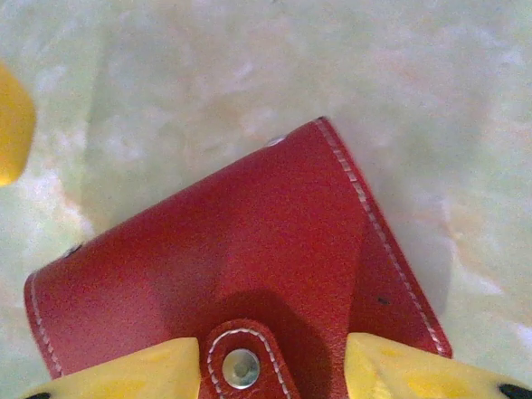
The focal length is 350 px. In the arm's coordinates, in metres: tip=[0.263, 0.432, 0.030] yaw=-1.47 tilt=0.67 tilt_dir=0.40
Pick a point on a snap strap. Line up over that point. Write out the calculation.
Snap strap: pixel (242, 369)
Spot straight below the gripper: (273, 352)
Gap right in the image ≈ -0.008 m
Gap up in the image ≈ -0.004 m
Image right, in the arm's axes = (cos(yaw), sin(yaw)) = (cos(-1.47), sin(-1.47)) = (0.101, -0.995)
Image up, in the arm's axes = (-sin(yaw), cos(yaw)) = (0.995, 0.101)
Move = gap right × image right + gap up × image up = -0.008 × (0.101, -0.995) + (-0.004) × (0.995, 0.101) = (-0.005, 0.008) m
Target = tip + move = (0.263, 0.432) + (-0.005, 0.008) = (0.258, 0.440) m
Distance to move = √((-0.005)² + 0.008²) = 0.009 m
Lined up to begin with (within 0.02 m)? 0.009 < 0.02, so yes
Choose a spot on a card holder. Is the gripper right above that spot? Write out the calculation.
Card holder: pixel (228, 241)
Spot straight below the gripper: (273, 352)
Gap right in the image ≈ -0.011 m
Gap up in the image ≈ 0.029 m
Image right, in the arm's axes = (cos(yaw), sin(yaw)) = (cos(-1.47), sin(-1.47)) = (0.101, -0.995)
Image up, in the arm's axes = (-sin(yaw), cos(yaw)) = (0.995, 0.101)
Move = gap right × image right + gap up × image up = -0.011 × (0.101, -0.995) + 0.029 × (0.995, 0.101) = (0.028, 0.014) m
Target = tip + move = (0.263, 0.432) + (0.028, 0.014) = (0.291, 0.446) m
Distance to move = √(0.028² + 0.014²) = 0.031 m
Lined up (within 0.02 m)? 0.031 ≥ 0.02, so no
